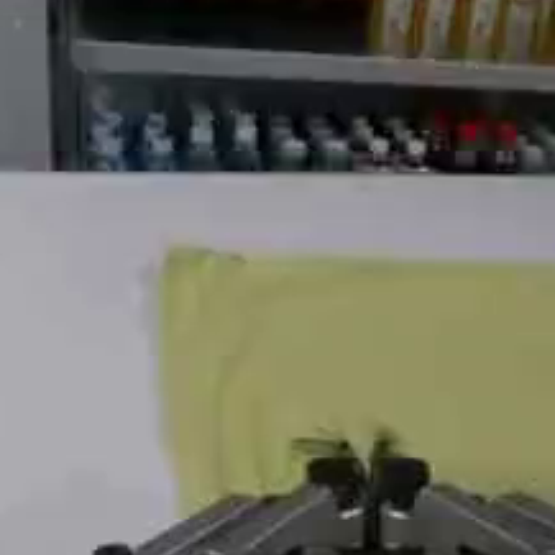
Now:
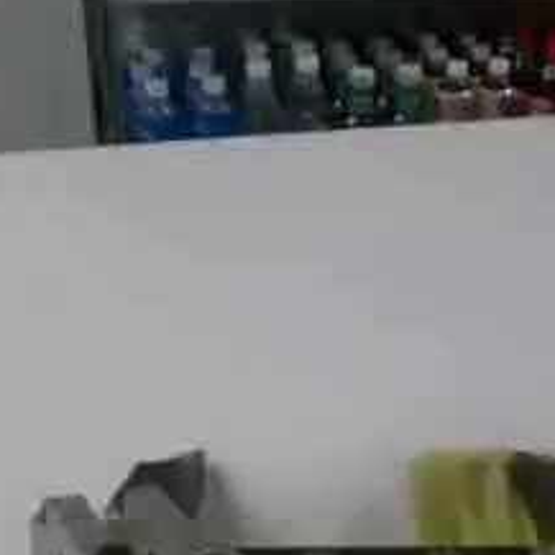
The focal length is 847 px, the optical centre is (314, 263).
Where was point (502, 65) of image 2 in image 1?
[420, 146]
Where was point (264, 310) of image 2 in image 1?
[98, 279]
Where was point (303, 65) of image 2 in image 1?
[242, 134]
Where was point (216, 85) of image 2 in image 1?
[165, 146]
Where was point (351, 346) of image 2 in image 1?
[147, 302]
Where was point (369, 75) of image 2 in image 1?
[301, 147]
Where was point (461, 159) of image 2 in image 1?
[280, 199]
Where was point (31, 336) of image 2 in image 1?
out of view
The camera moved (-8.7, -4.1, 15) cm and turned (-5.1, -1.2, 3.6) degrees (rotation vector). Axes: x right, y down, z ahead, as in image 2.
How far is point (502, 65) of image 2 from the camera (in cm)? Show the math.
In image 1: (420, 146)
Lens distortion: small
With the camera's turn undone = (420, 146) rotated by (5.1, 1.2, -3.6) degrees = (430, 60)
Disparity in x = 430 - 502 = -72 px
Pixels from centre = 430 - 314 = 116 px
Depth = (focal length × move right - pixels from centre × move ahead) / disparity = (847 × (-8.7) - 116 × 15) / (-72) = (-7368.9 - 1740) / (-72) = -9108.9 / (-72) = 126.5 cm
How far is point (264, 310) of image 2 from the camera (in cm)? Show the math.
In image 1: (98, 279)
Lens distortion: small
With the camera's turn undone = (98, 279) rotated by (5.1, 1.2, -3.6) degrees = (116, 217)
Disparity in x = 116 - 264 = -148 px
Pixels from centre = 116 - 314 = -198 px
Depth = (focal length × move right - pixels from centre × move ahead) / disparity = (847 × (-8.7) - (-198) × 15) / (-148) = (-7368.9 - (-2970)) / (-148) = -4398.9 / (-148) = 29.7 cm
